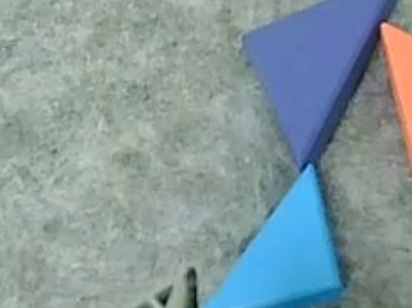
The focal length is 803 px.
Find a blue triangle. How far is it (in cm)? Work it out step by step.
Position in the image: (279, 258)
Endpoints: (249, 244), (326, 302)
Span in the image = sqrt((326 - 249)^2 + (302 - 244)^2) = 96 px
Real span ≈ 2.2 cm
Distance = focal length * real span / span in the image = 803 * 2.2 / 96 = 18.4 cm
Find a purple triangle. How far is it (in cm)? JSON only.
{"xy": [323, 54], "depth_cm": 21.1}
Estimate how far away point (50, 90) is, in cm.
22.9
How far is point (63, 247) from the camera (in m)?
0.20
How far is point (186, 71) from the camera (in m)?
0.22
